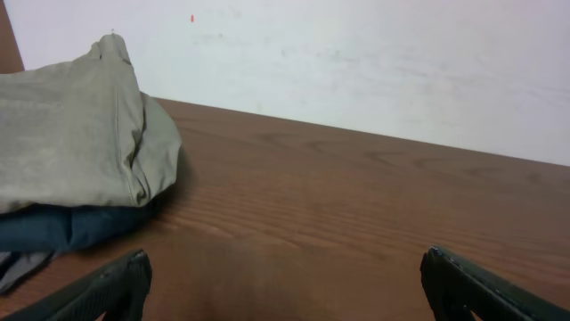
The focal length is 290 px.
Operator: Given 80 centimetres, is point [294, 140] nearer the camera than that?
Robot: yes
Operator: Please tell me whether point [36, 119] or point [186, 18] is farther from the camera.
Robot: point [186, 18]
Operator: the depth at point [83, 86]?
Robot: approx. 30.9 centimetres
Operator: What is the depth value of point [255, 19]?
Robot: approx. 53.3 centimetres
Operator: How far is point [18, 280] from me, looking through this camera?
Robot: approx. 24.1 centimetres
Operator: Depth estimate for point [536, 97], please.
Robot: approx. 56.4 centimetres
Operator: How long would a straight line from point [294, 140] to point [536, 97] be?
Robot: approx. 48.6 centimetres
